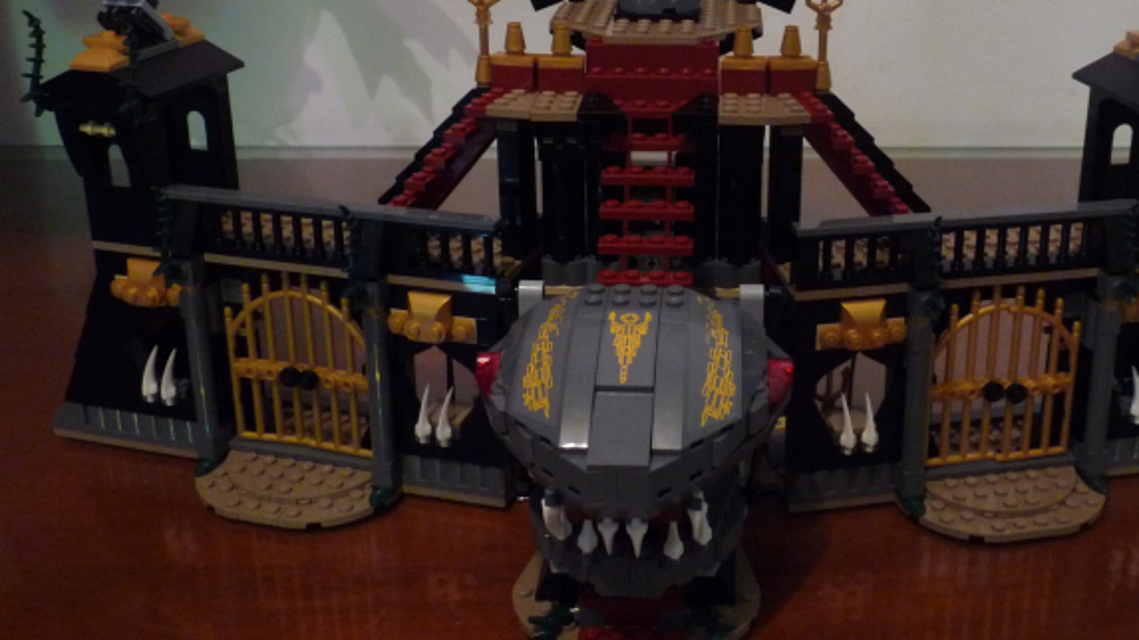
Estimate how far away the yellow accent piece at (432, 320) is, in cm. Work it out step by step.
Endpoints: (389, 312), (476, 325)
Actual span ≈ 3.1 cm
Span in pixels = √((476 - 389)² + (325 - 312)²) = 88 px
Focal length ≈ 1240 px
Depth = focal length × actual span / span in pixels = 1240 × 3.1 / 88 = 43.7 cm
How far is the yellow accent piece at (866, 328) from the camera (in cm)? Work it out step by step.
Endpoints: (816, 330), (905, 321)
Actual span ≈ 3.0 cm
Span in pixels = √((905 - 816)² + (330 - 321)²) = 89 px
Depth = focal length × actual span / span in pixels = 1240 × 3.0 / 89 = 41.8 cm
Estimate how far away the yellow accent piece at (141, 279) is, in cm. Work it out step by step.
Endpoints: (110, 287), (180, 287)
Actual span ≈ 2.6 cm
Span in pixels = 180 - 110 = 70 px
Depth = focal length × actual span / span in pixels = 1240 × 2.6 / 70 = 46.1 cm
